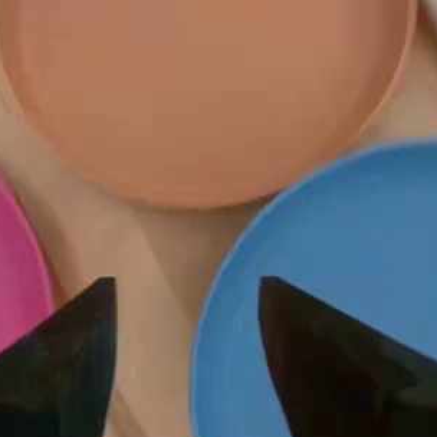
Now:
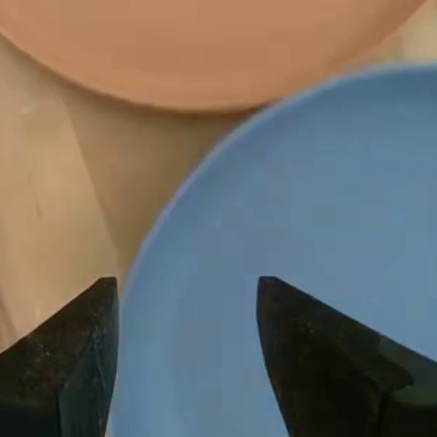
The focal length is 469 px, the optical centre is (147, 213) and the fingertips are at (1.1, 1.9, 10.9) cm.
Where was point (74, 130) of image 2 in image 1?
[143, 234]
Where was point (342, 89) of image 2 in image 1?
[334, 174]
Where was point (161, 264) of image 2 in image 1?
[223, 324]
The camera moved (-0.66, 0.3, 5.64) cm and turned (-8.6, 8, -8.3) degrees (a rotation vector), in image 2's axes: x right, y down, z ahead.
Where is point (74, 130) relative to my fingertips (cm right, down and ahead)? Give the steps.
In image 1: (143, 234)
Lens distortion: small
With the camera's turn undone = (143, 234) rotated by (8.6, -8, 8.3) degrees = (79, 158)
Disparity in y = 158 - 130 = 28 px
Pixels from centre = 158 - 213 = -55 px
Depth = (focal length * move down - pixels from centre * move ahead) / disparity = (469 * 0.3 - (-55) * 5.64) / 28 = (140.7 - (-310.2)) / 28 = 450.9 / 28 = 16.1 cm
Right of the camera = (x - centre x) * depth / focal length = (74 - 147) * 16.1 / 469 = -2.5 cm
Down from the camera = (y - centre y) * depth / focal length = (130 - 213) * 16.1 / 469 = -2.8 cm
Offset = (right, down, depth) - fingertips = (-2.5, -2.8, 16.1) - (1.1, 1.9, 10.9) = (-3.6, -4.7, 5.2) cm
Would the fingertips close on that exact spot? no
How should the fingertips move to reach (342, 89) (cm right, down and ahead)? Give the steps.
In image 1: (334, 174)
Lens distortion: small
With the camera's turn undone = (334, 174) rotated by (8.6, -8, 8.3) degrees = (273, 128)
Disparity in x = 273 - 342 = -69 px
Pixels from centre = 273 - 147 = 126 px
Depth = (focal length * move right - pixels from centre * move ahead) / disparity = (469 * (-0.66) - 126 * 5.64) / (-69) = (-309.54 - 710.64) / (-69) = -1020.18 / (-69) = 14.8 cm
Right of the camera = (x - centre x) * depth / focal length = (342 - 147) * 14.8 / 469 = 6.2 cm
Down from the camera = (y - centre y) * depth / focal length = (89 - 213) * 14.8 / 469 = -3.9 cm
Offset = (right, down, depth) - fingertips = (6.2, -3.9, 14.8) - (1.1, 1.9, 10.9) = (5.1, -5.8, 3.9) cm
Would the fingertips close on that exact spot? no
